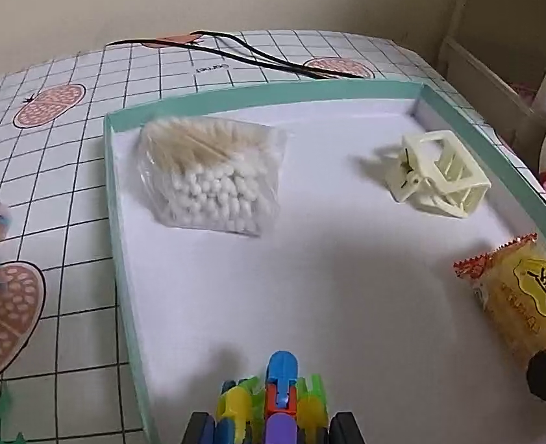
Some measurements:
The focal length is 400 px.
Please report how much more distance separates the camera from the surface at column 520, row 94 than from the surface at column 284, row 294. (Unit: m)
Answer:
Approximately 0.259 metres
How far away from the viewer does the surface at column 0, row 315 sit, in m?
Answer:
Approximately 0.161 metres
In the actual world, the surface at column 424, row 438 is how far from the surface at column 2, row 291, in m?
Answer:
Approximately 0.200 metres
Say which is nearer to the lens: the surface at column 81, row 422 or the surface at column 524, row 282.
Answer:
The surface at column 81, row 422
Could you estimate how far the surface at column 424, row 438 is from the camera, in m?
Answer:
Approximately 0.134 metres
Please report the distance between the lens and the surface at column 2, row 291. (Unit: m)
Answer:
Approximately 0.155 metres
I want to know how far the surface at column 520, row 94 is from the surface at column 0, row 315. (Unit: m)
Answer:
Approximately 0.576 metres
